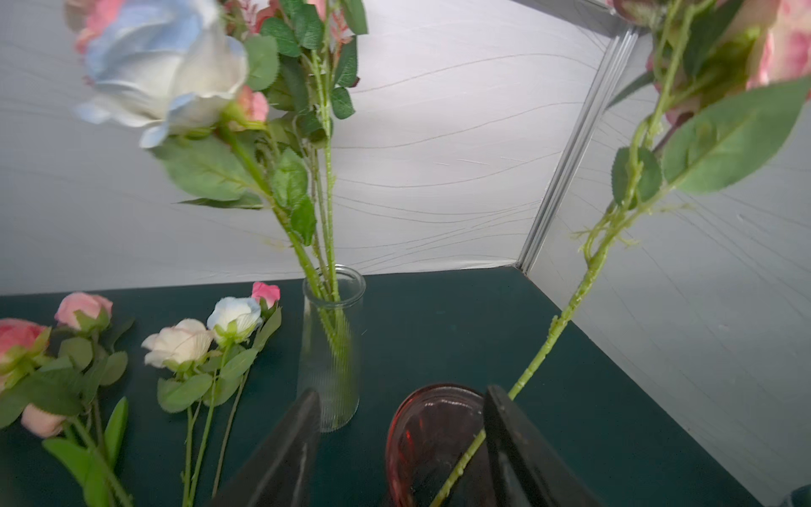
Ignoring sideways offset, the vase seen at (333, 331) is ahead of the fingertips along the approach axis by 6.9 in.
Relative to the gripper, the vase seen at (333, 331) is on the left.
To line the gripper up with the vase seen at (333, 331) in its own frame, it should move 2.9 in left and 5.1 in down.
